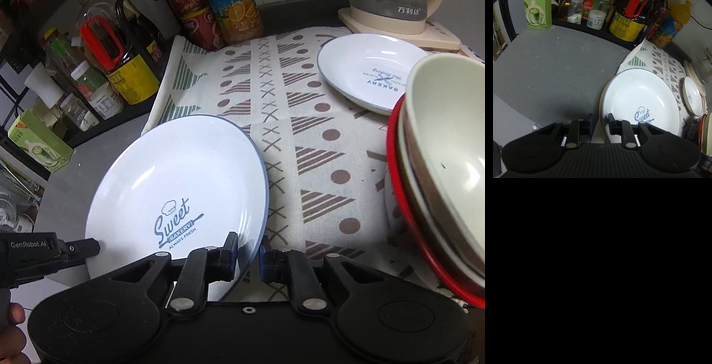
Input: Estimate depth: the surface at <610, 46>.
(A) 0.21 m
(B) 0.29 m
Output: (B)
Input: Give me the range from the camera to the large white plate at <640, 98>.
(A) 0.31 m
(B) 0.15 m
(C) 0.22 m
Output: (C)
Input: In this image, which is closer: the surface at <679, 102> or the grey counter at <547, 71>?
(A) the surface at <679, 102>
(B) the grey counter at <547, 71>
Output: (B)
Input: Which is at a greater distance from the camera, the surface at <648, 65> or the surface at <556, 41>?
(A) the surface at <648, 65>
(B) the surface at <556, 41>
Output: (A)
